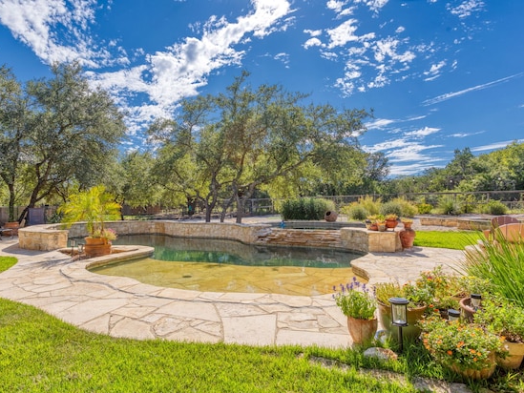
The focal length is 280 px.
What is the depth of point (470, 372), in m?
1.849
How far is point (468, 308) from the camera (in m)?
2.338
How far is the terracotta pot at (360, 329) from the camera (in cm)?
235.9
